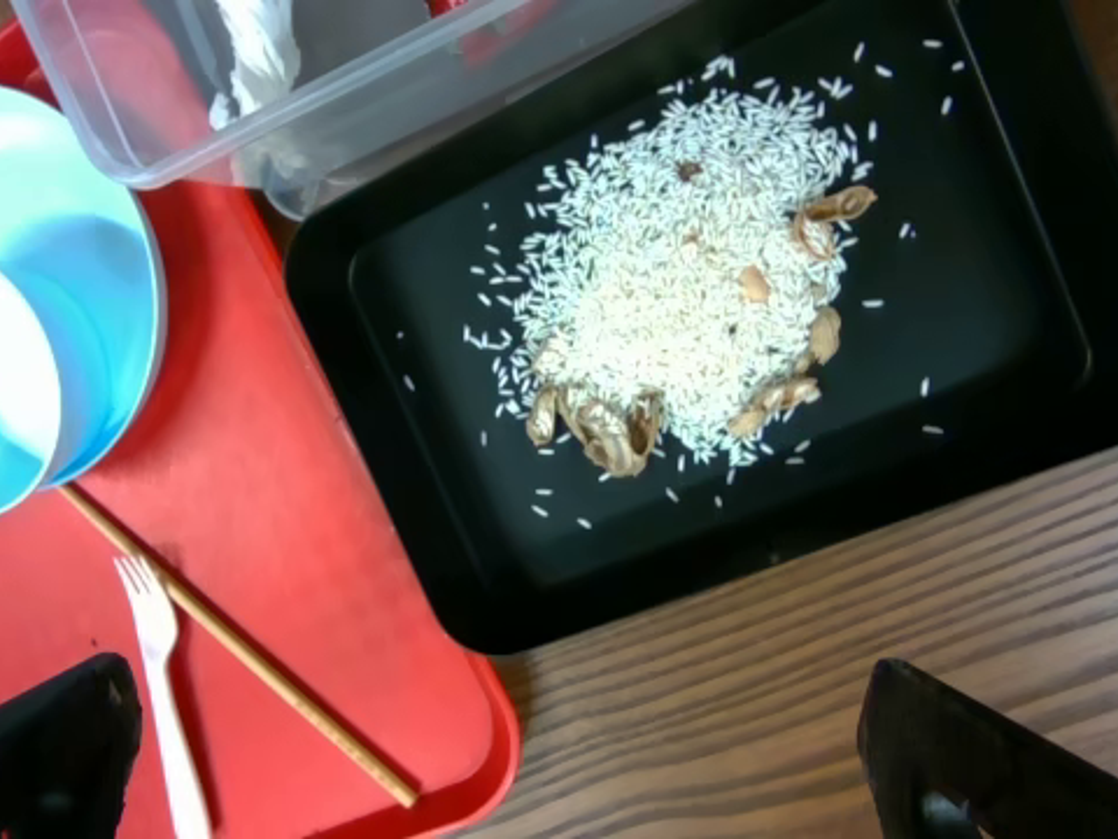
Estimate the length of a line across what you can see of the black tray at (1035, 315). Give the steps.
Actual span ~ 27.3 cm
Edges: (349, 420), (1116, 149)
Apparent span = sqrt((1116 - 349)**2 + (420 - 149)**2) = 813 px
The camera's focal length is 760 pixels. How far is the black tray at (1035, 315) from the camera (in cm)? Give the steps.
Depth = focal length * actual span / apparent span = 760 * 27.3 / 813 = 25.5 cm
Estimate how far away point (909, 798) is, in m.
0.084
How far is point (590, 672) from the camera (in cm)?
33.2
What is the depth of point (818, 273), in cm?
28.2
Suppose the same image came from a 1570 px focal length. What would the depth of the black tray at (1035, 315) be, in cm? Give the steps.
Depth = focal length * actual span / apparent span = 1570 * 27.3 / 813 = 52.7 cm
